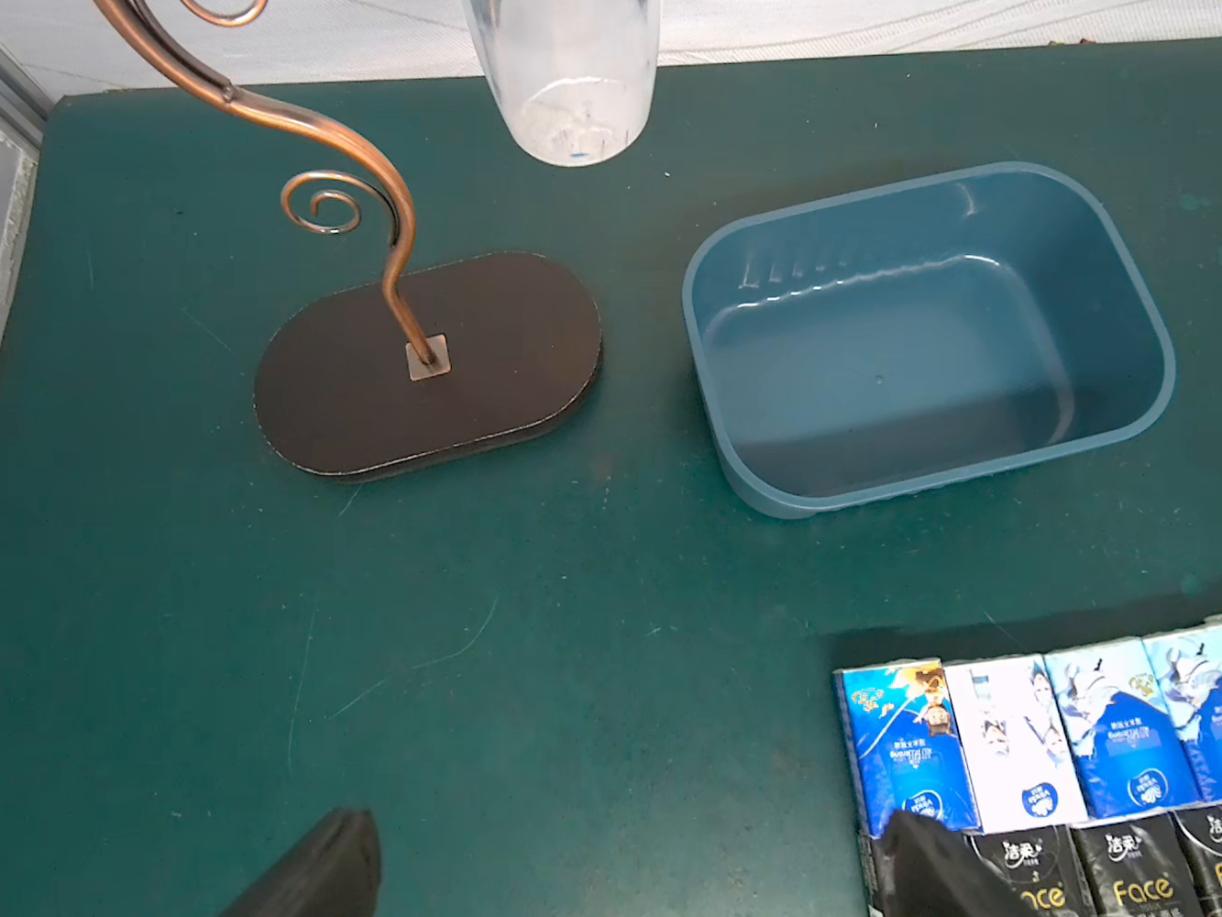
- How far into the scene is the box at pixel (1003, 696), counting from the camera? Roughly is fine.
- Approximately 12 inches.
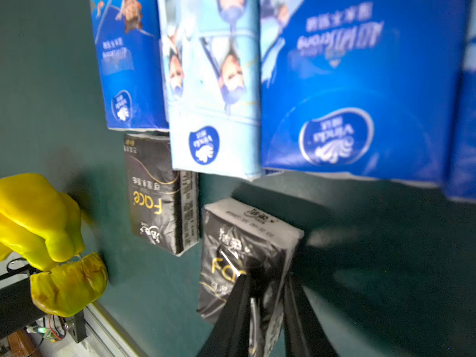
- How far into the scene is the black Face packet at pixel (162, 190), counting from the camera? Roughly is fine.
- Approximately 4 inches.
